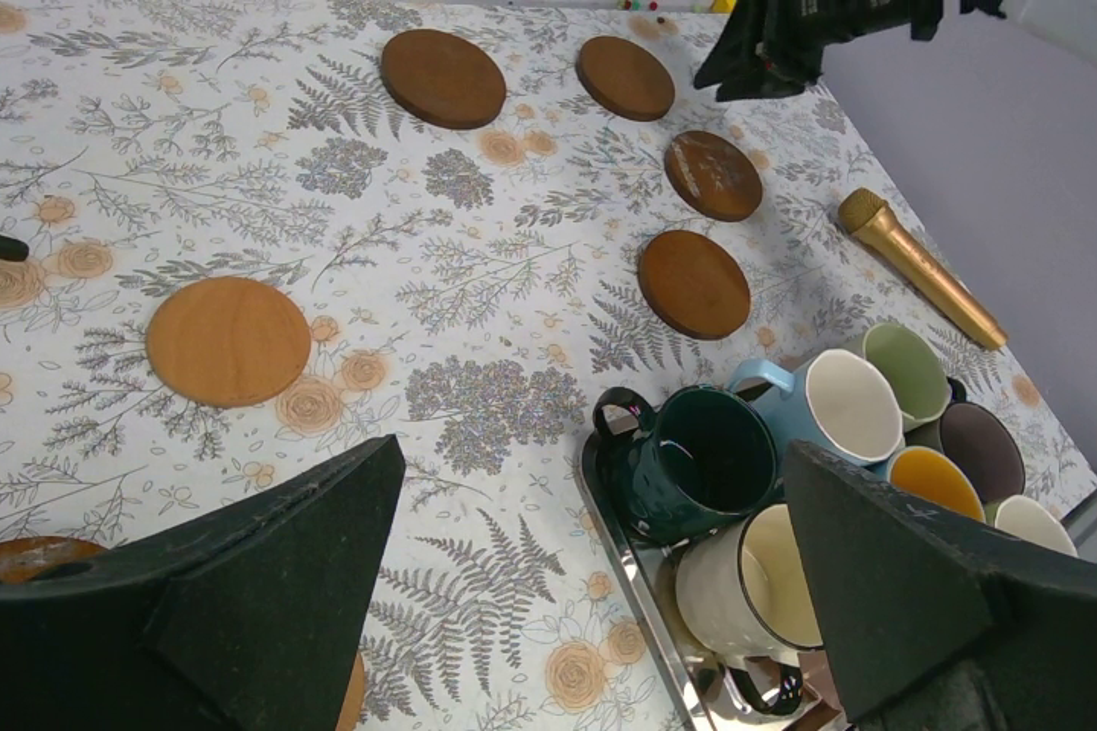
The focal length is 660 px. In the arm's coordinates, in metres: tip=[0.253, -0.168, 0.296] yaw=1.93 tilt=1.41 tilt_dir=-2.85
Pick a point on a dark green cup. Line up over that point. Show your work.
Dark green cup: pixel (697, 459)
Spot straight below the gripper: (404, 633)
Offset right in the image ≈ 0.189 m
Offset up in the image ≈ 0.130 m
Image right, in the arm's axes = (cos(yaw), sin(yaw)) = (cos(1.93), sin(1.93)) = (-0.352, 0.936)
Image up, in the arm's axes = (-sin(yaw), cos(yaw)) = (-0.936, -0.352)
Move = offset right × image right + offset up × image up = 0.189 × (-0.352, 0.936) + 0.130 × (-0.936, -0.352) = (-0.188, 0.131) m
Goal = tip + move = (0.253, -0.168) + (-0.188, 0.131) = (0.065, -0.037) m
Distance to move = √((-0.188)² + 0.131²) = 0.229 m
Lined up already (within 0.02 m)? 0.229 ≥ 0.02, so no
